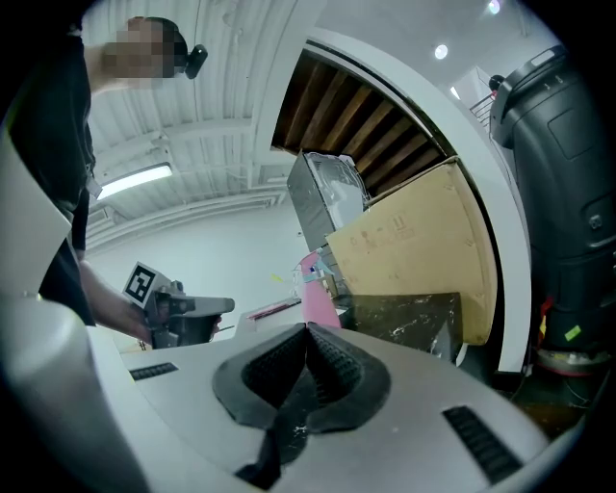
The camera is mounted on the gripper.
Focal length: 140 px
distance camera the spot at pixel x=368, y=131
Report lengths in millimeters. 1393 mm
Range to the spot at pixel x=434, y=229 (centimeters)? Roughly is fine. 27 cm
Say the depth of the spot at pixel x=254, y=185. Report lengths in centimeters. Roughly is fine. 229 cm
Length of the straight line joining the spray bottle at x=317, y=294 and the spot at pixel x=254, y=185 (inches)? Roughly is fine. 98 in
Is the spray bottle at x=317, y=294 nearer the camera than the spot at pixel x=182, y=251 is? Yes
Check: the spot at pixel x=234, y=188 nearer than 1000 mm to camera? No
